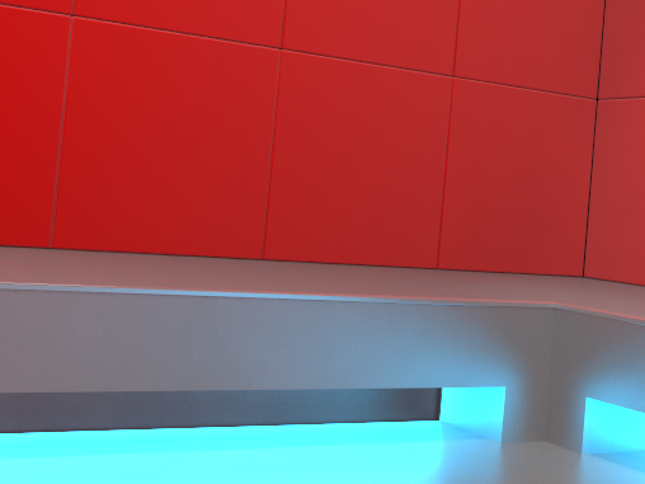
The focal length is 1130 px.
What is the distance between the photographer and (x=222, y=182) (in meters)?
2.60

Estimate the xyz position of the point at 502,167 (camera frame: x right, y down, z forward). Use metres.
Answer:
(0.48, -0.20, 2.98)

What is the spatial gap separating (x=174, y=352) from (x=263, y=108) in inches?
41.0

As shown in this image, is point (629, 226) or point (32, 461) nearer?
point (32, 461)

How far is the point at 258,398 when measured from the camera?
2007mm

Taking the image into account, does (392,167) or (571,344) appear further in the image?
(392,167)

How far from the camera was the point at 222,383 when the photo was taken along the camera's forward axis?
1751mm

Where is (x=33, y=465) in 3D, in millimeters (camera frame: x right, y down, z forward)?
(-403, 311, 1608)

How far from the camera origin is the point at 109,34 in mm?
2439

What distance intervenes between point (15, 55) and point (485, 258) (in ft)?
4.32

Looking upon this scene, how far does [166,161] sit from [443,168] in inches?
29.7

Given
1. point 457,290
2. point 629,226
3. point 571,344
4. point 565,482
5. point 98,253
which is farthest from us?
point 629,226

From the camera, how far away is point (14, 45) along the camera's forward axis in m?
2.34

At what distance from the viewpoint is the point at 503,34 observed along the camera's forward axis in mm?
2954

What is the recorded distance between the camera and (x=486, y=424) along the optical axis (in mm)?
2061

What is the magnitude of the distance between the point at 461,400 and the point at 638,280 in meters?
1.03

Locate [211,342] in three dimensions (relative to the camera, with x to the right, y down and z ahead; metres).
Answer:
(-0.17, 0.15, 1.74)

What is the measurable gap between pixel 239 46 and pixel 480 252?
86 cm

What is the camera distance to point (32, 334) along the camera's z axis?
160 cm

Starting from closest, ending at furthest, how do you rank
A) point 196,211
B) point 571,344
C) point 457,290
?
point 571,344 → point 457,290 → point 196,211

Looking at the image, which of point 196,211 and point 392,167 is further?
point 392,167

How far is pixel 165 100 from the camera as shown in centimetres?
251

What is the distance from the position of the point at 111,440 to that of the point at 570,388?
81 cm
